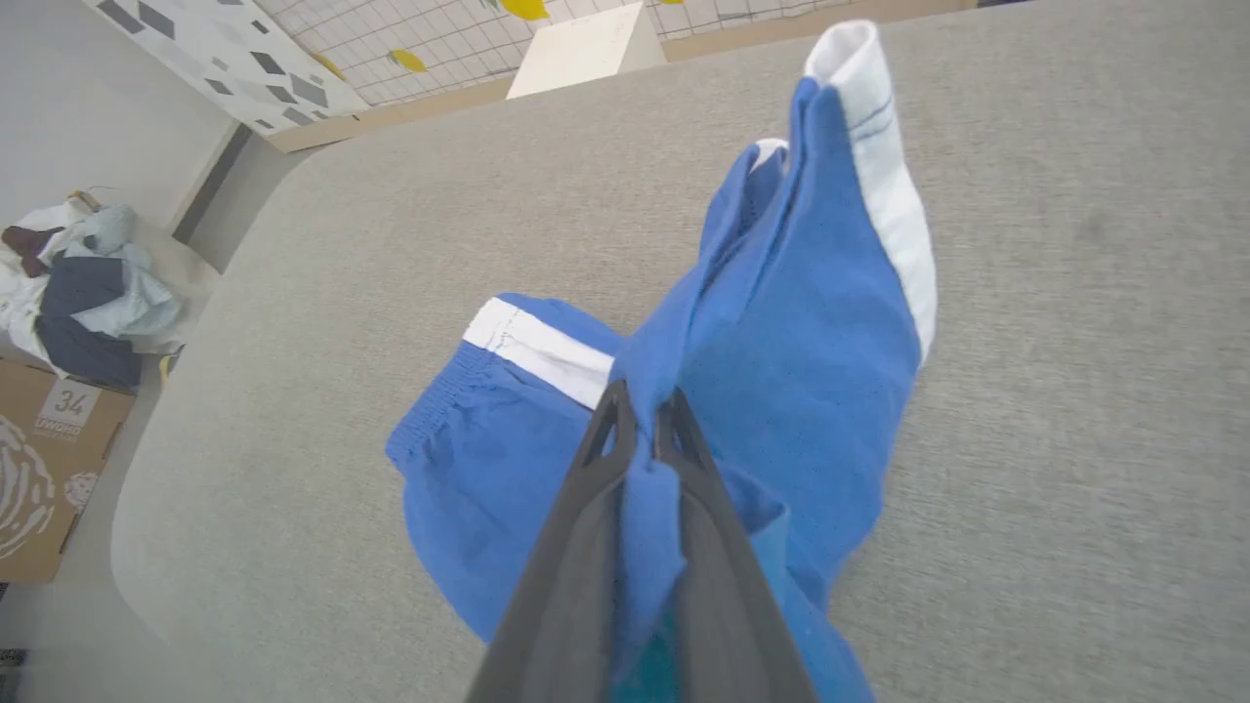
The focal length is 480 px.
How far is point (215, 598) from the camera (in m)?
0.334
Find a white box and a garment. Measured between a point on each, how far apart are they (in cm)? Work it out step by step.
White box: pixel (592, 47), depth ≈ 77.4 cm
Garment: pixel (787, 333), depth ≈ 12.6 cm
Offset across the image ≈ 49.6 cm
Depth offset = 77.4 - 12.6 = 64.8 cm
Total distance = √(offset across the image² + depth offset²) = √(49.6² + 64.8²) = 81.6 cm
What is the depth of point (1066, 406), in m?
0.164
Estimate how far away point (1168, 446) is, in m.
0.149
